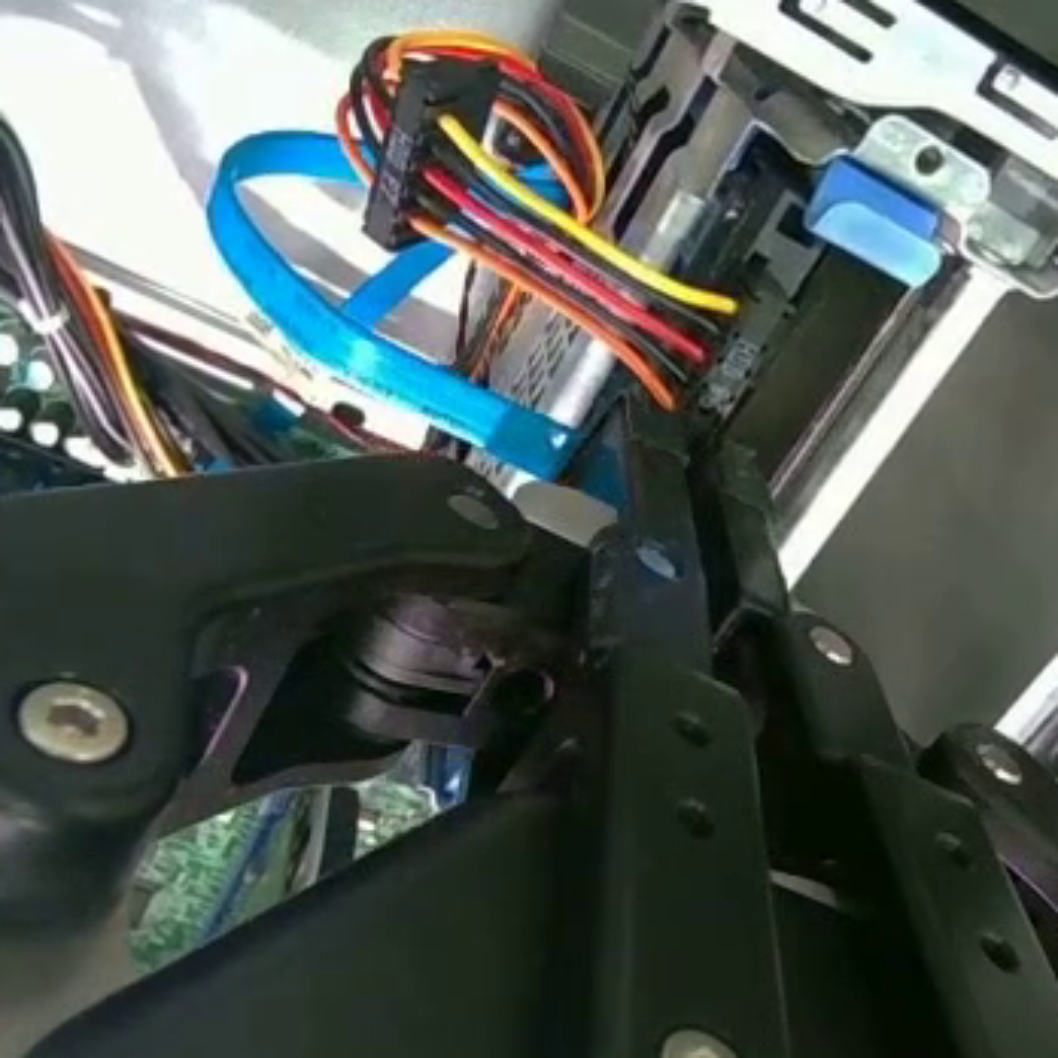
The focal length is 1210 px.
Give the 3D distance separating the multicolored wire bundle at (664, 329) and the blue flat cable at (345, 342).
As the crow flies, the multicolored wire bundle at (664, 329) to the blue flat cable at (345, 342) is 1.6 inches.
